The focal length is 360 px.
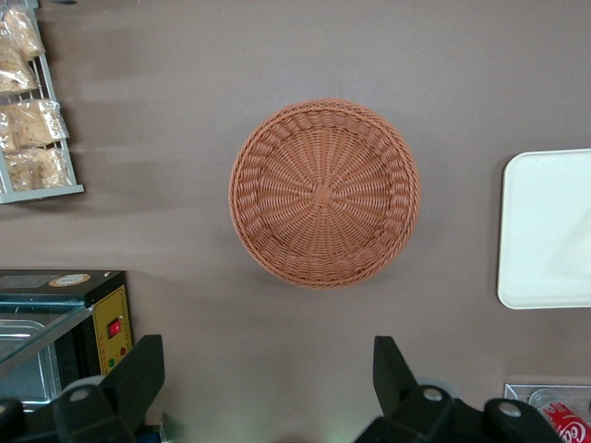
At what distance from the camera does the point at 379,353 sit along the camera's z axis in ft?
0.442

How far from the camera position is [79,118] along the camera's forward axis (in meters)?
0.607

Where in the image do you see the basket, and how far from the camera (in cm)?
(323, 193), 58.9 cm

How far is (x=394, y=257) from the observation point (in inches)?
22.01

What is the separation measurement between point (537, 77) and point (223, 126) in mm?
498

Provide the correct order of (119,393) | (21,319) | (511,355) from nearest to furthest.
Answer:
1. (119,393)
2. (21,319)
3. (511,355)

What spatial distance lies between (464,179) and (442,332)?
27.5 centimetres

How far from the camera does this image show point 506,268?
1.996 ft

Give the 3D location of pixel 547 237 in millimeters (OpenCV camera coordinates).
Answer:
(416, 19, 594)

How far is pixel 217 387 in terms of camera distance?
27.41 inches

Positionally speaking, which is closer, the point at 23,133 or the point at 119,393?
the point at 119,393

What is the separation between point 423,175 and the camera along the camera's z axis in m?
0.588

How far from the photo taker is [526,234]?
0.595 meters

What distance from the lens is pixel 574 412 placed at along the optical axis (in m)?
0.639

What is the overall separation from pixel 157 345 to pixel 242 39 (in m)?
0.544

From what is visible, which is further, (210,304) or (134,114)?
(210,304)

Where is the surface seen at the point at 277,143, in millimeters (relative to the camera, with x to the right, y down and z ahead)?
(-33, -133, 575)

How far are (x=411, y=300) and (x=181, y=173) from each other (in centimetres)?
45.9
